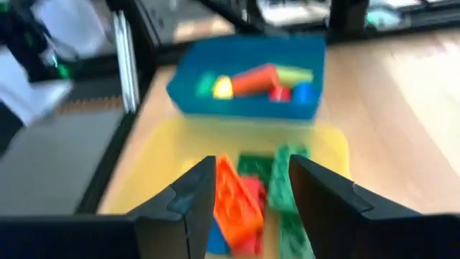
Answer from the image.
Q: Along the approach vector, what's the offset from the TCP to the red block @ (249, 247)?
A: Looks like 4.0 cm.
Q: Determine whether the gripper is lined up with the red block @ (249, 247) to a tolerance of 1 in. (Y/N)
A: N
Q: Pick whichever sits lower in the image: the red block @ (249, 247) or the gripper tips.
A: In the image, the red block @ (249, 247) appears lower than the gripper tips.
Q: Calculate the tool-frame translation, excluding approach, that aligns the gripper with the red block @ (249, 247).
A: Move the gripper 0.4 cm right and 9.3 cm down.
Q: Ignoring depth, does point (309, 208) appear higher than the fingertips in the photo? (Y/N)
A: N.
